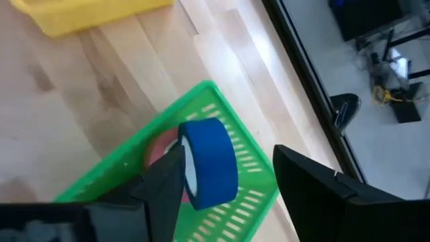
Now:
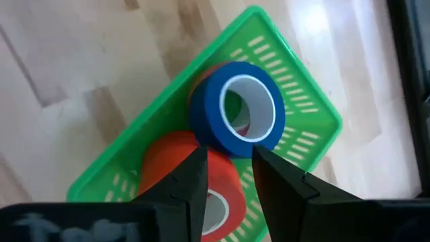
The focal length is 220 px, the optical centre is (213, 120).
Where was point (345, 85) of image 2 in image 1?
[269, 121]
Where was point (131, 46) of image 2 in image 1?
[49, 128]
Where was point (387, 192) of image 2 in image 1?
hidden
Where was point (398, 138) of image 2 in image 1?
[324, 156]
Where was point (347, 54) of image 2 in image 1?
[264, 95]
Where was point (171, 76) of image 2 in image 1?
[98, 149]
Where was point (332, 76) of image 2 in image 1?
[256, 116]
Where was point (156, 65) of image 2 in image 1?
[80, 142]
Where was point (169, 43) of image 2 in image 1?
[92, 117]
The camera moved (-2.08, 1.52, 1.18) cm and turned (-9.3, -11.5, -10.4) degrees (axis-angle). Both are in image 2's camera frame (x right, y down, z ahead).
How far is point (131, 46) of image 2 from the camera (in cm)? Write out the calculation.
Same point in image 1: (49, 128)
Lens distortion: small
Without the rotation = (49, 128) rotated by (9.3, 11.5, 10.4) degrees = (111, 70)
Shift in y = 70 - 46 = 24 px
Pixels from centre = 70 - 120 = -50 px
Depth = (focal length * move down - pixels from centre * move ahead) / shift = (220 * 1.52 - (-50) * 1.18) / 24 = (334.4 - (-59)) / 24 = 393.4 / 24 = 16.4 cm
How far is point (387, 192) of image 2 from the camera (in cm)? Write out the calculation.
Same point in image 1: hidden, so can't triangulate
Depth by eye: about 27.9 cm
